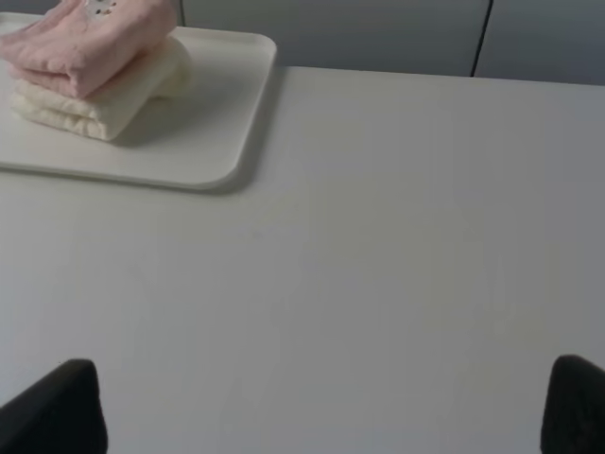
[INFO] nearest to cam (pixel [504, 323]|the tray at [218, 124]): pixel [504, 323]
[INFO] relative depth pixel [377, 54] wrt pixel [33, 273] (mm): 272
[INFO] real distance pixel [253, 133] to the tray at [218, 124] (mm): 39
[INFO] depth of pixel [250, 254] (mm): 476
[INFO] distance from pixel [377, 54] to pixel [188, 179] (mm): 334
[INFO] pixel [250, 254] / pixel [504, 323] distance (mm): 206
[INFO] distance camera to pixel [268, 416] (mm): 383
